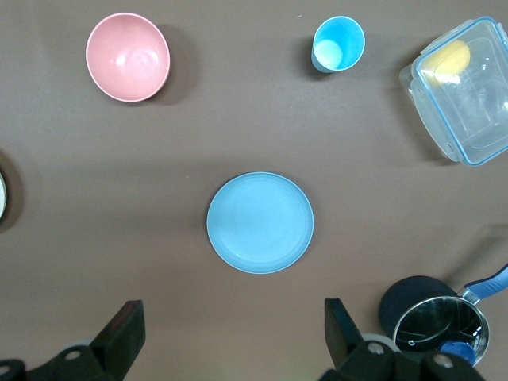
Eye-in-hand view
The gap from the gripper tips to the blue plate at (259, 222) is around forty-four centimetres.
